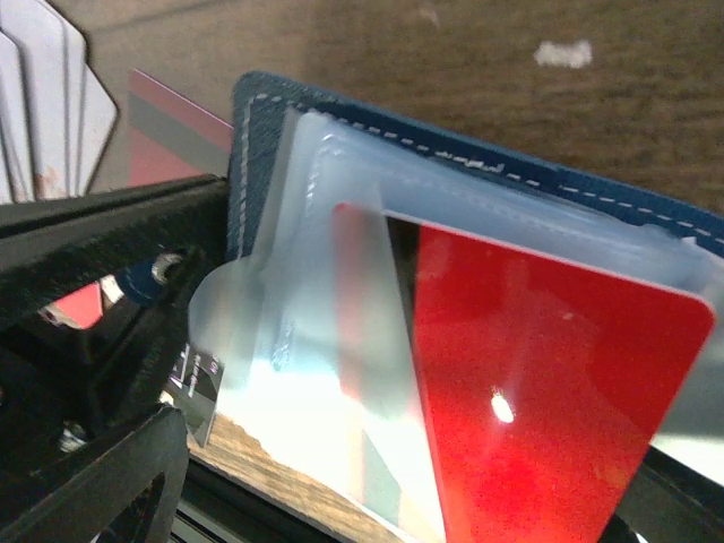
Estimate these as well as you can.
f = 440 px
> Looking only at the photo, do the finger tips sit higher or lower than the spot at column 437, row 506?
higher
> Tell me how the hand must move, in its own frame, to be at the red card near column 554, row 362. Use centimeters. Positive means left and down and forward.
[-2.7, -3.2, -1.8]
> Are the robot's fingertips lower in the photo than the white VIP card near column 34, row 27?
yes
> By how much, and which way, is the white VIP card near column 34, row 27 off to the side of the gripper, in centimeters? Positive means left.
11.1
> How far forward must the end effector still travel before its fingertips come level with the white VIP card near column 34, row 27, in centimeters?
9.4
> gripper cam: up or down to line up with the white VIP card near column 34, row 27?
up
